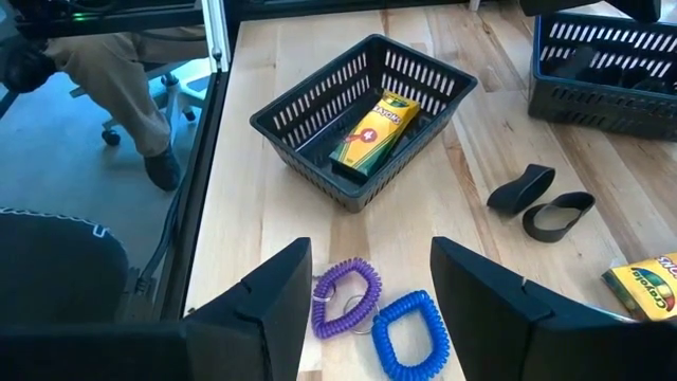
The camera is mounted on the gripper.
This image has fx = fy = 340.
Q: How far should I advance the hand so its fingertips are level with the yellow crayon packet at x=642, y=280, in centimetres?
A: around 9 cm
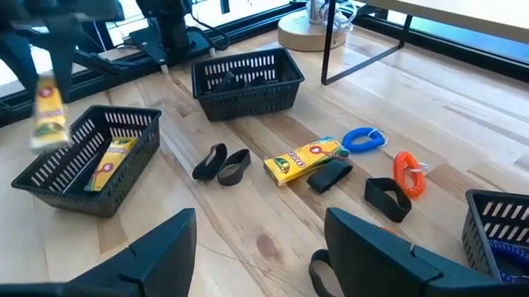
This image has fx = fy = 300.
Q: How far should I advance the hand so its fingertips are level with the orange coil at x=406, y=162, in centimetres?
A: around 23 cm
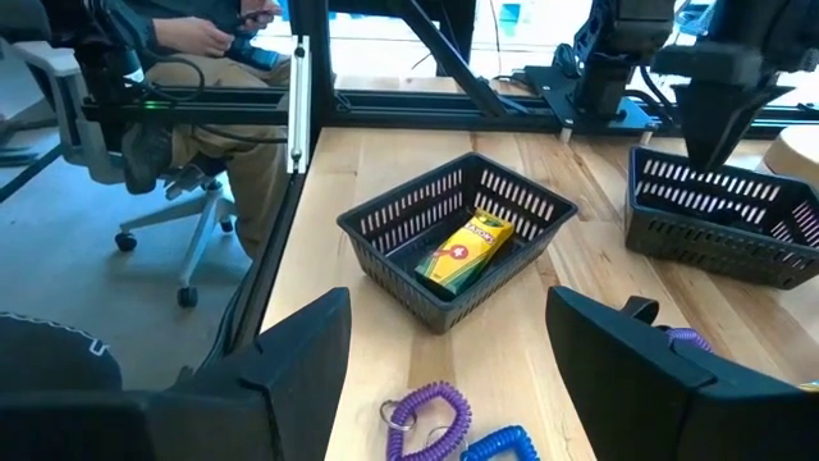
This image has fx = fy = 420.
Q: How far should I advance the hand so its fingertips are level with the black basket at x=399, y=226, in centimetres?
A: around 23 cm
